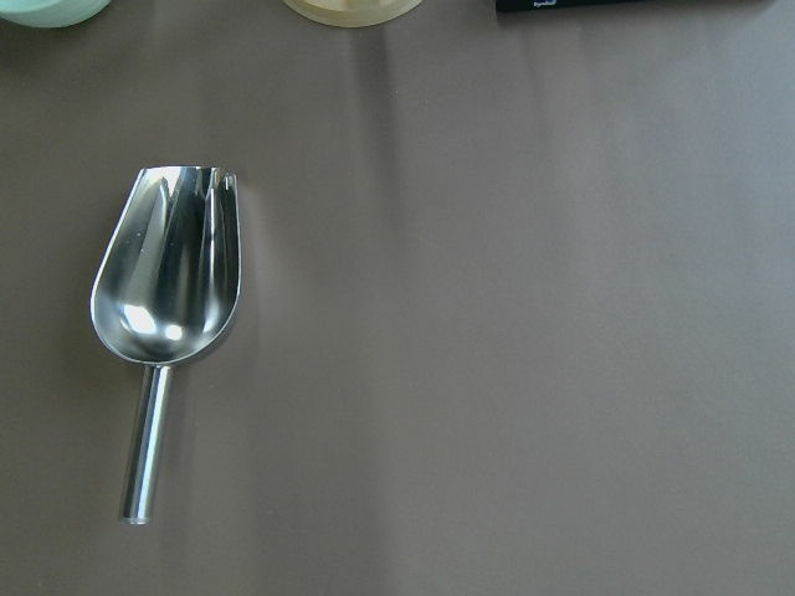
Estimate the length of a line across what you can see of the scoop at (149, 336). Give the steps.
Real size ~ 7.2 cm
Endpoints: (91, 314), (197, 355)
Apparent size = sqrt((197 - 91)**2 + (355 - 314)**2) = 114 px
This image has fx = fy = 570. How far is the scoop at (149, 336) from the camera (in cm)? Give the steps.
Depth = focal length * real size / apparent size = 570 * 7.2 / 114 = 36.0 cm
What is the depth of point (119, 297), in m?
0.38
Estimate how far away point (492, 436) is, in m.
0.38
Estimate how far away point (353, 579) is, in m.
0.38
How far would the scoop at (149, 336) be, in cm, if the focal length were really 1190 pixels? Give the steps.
Depth = focal length * real size / apparent size = 1190 * 7.2 / 114 = 75.2 cm
